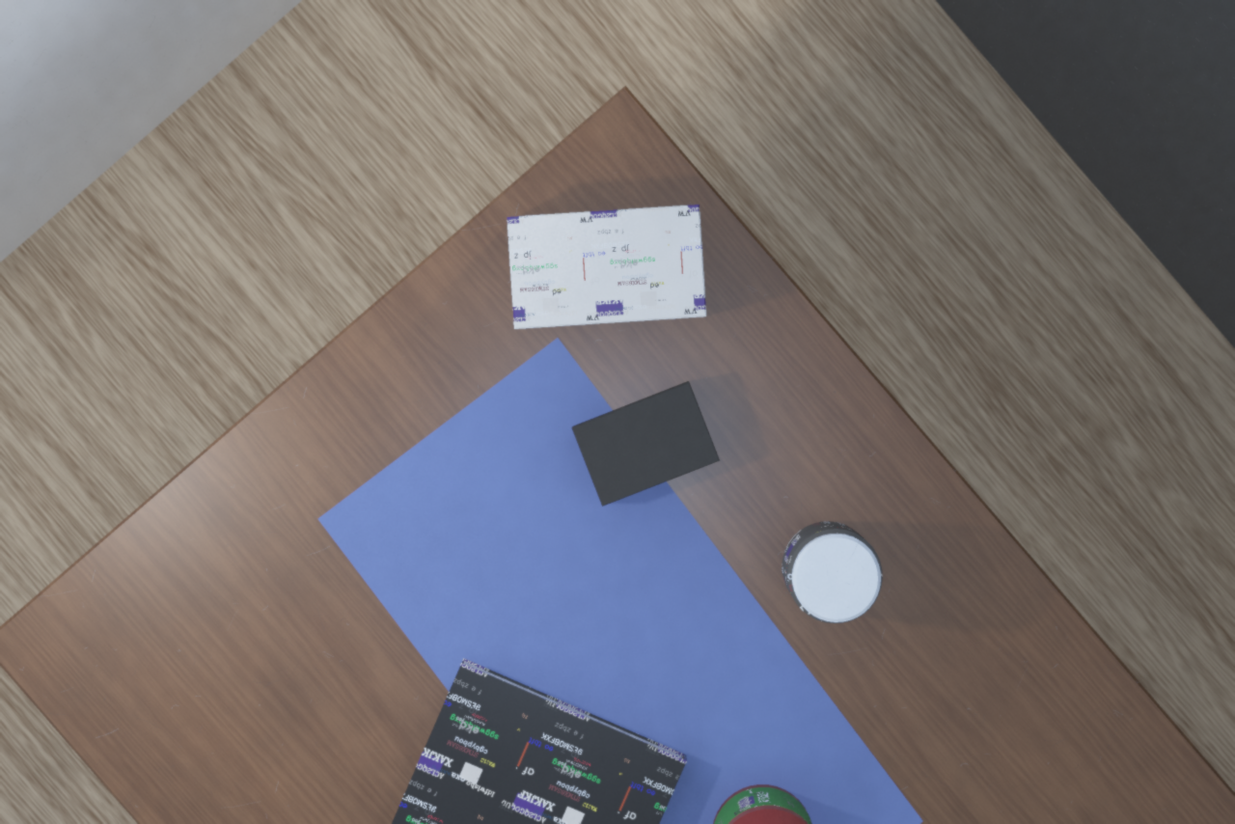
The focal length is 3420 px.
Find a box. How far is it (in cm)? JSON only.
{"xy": [606, 266], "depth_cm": 220.3}
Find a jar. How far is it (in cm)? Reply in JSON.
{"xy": [832, 572], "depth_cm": 217.0}
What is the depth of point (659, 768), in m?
2.252
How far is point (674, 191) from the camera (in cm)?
227.5
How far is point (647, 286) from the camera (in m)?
2.203
